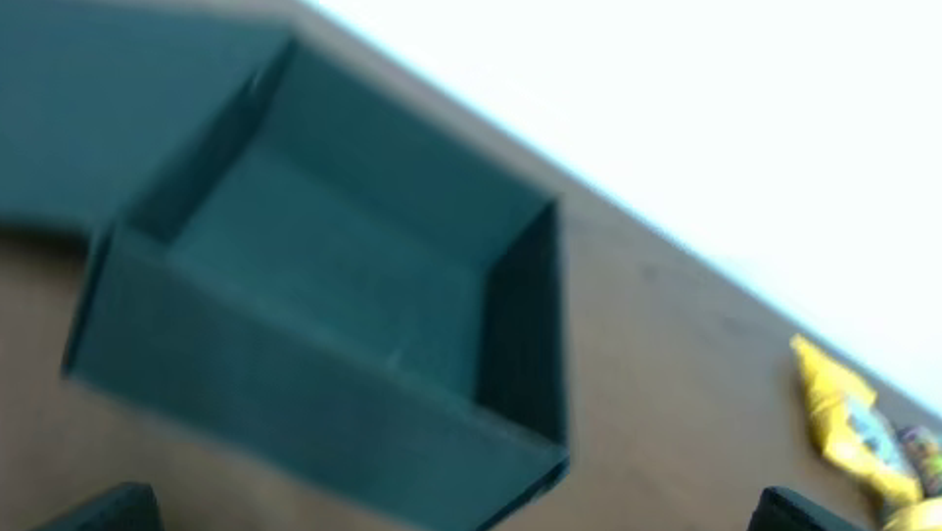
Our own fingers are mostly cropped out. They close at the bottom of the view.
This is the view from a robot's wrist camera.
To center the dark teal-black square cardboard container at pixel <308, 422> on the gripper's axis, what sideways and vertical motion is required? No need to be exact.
54 millimetres to the left; 78 millimetres down

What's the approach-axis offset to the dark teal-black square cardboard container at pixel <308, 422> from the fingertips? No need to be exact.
126 millimetres

